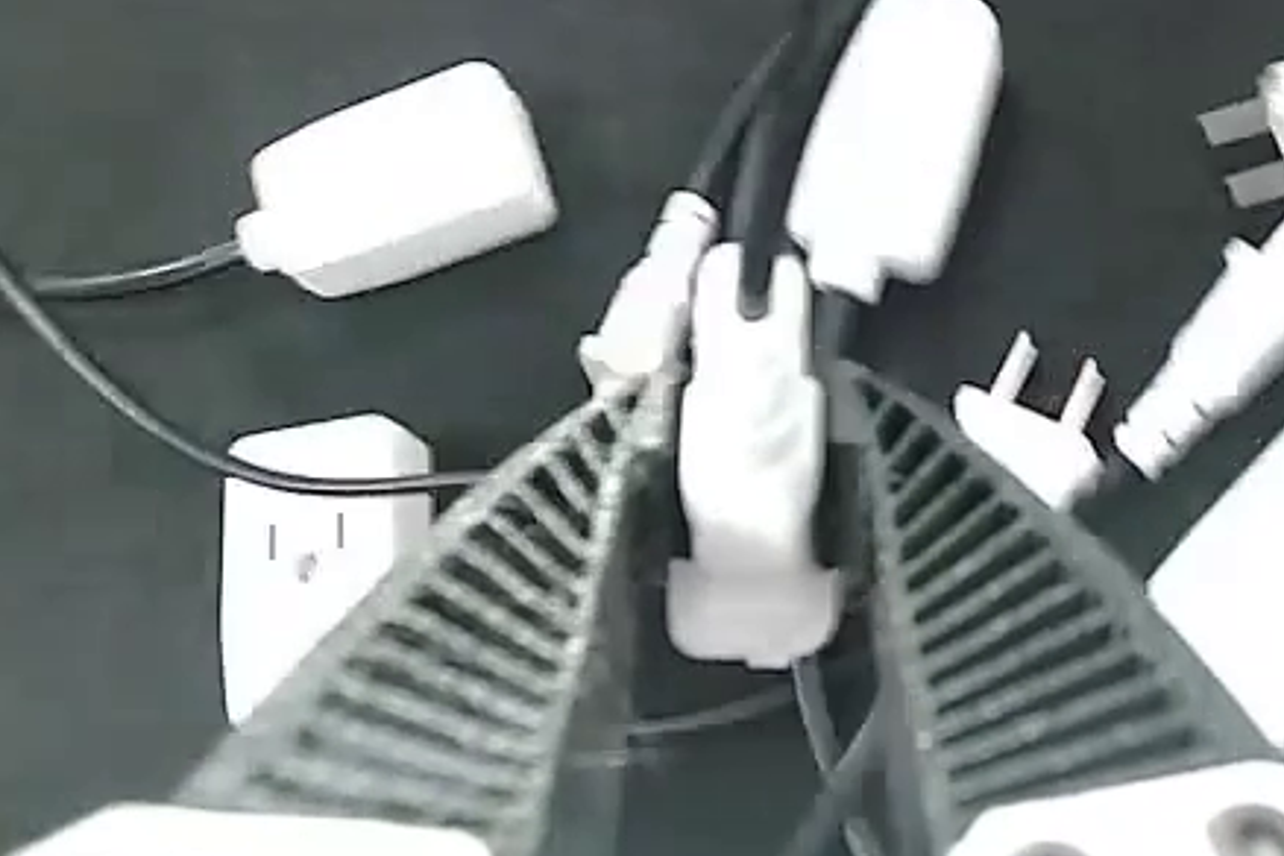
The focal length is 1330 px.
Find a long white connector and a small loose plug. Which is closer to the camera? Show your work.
Long white connector: pixel (743, 520), depth ≈ 12.1 cm
Small loose plug: pixel (646, 318), depth ≈ 22.7 cm
Depths: 12.1 < 22.7
Closer to the camera: long white connector
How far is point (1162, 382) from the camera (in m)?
0.221
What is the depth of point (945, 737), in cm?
8.5
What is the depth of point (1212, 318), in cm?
21.7
